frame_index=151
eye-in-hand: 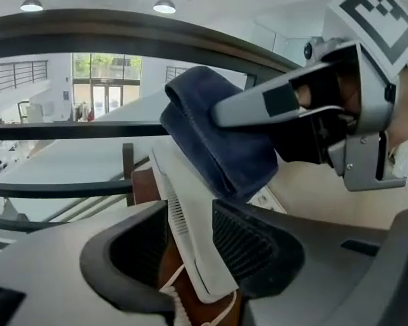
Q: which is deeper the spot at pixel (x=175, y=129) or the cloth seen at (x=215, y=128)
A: The spot at pixel (x=175, y=129).
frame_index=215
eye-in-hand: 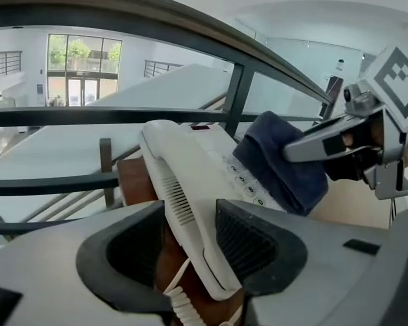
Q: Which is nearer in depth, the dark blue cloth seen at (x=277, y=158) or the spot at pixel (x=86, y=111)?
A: The dark blue cloth seen at (x=277, y=158).
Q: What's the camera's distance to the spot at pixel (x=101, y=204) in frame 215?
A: Roughly 262.2 centimetres.
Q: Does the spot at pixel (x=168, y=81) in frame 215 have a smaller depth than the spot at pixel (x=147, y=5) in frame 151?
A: Yes.
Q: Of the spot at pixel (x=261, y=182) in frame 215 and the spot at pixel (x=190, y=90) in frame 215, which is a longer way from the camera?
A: The spot at pixel (x=190, y=90) in frame 215.
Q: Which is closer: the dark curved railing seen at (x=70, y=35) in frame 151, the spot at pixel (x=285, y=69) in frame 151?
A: The dark curved railing seen at (x=70, y=35) in frame 151.
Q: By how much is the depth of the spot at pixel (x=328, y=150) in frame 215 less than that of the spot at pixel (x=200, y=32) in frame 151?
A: 6.0 centimetres.
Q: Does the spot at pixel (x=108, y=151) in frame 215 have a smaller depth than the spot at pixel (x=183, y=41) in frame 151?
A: No.
